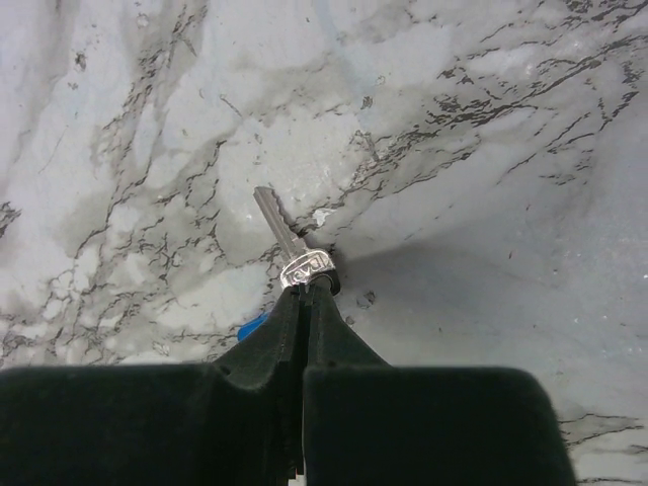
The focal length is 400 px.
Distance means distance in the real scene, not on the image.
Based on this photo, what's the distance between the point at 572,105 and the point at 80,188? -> About 217 mm
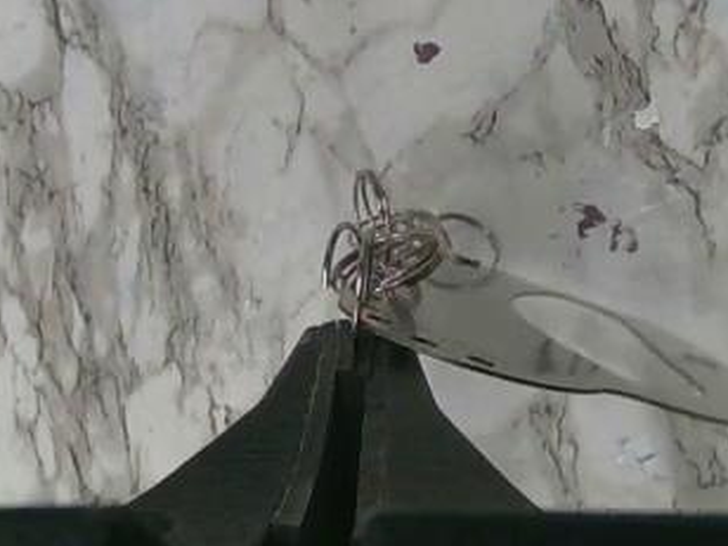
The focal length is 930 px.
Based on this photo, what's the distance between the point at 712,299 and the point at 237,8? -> About 197 mm
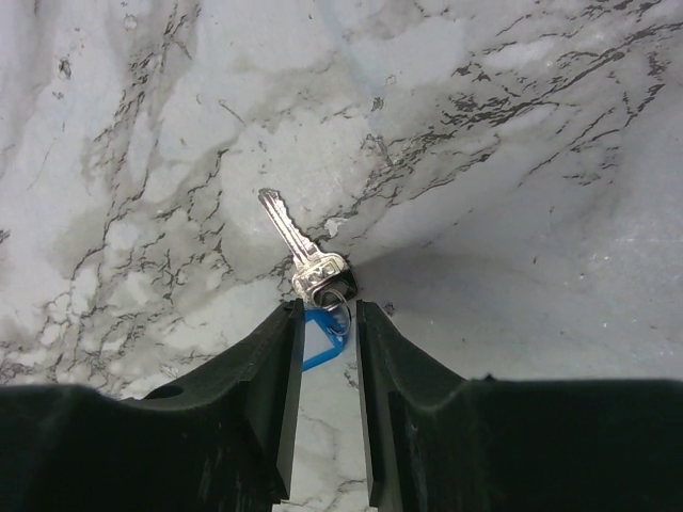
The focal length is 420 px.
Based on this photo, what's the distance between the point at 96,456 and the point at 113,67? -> About 175 mm
